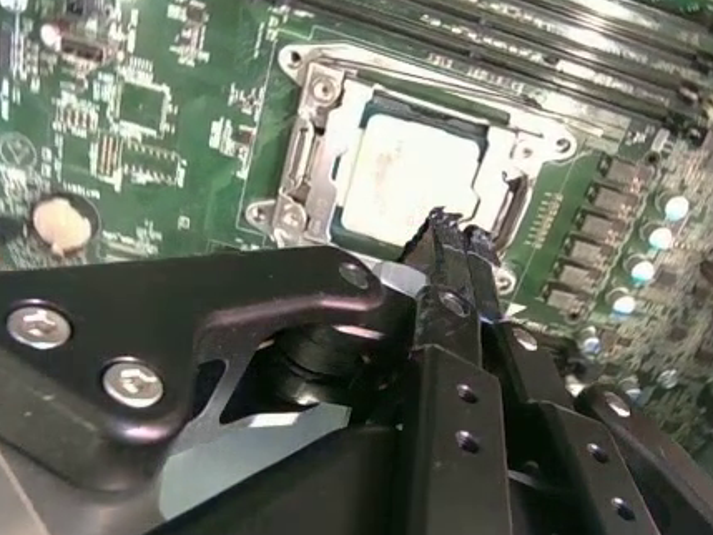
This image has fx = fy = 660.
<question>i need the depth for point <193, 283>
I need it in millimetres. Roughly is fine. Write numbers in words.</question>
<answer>Ninety millimetres</answer>
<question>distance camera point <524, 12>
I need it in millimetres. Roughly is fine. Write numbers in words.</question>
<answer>Two hundred three millimetres</answer>
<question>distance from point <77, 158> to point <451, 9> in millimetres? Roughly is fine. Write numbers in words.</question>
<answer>One hundred thirty-six millimetres</answer>
